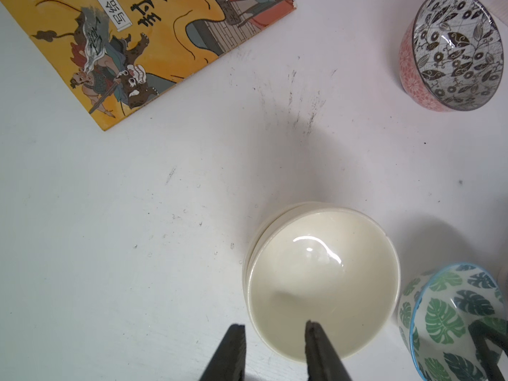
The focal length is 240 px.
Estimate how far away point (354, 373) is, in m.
0.272
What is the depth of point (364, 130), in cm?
28.2
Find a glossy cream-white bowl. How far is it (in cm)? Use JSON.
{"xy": [322, 271], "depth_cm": 24.8}
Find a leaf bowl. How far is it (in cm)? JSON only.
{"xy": [452, 50], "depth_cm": 28.9}
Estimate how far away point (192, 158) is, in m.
0.236
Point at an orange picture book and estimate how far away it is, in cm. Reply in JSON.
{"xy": [123, 39], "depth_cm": 21.6}
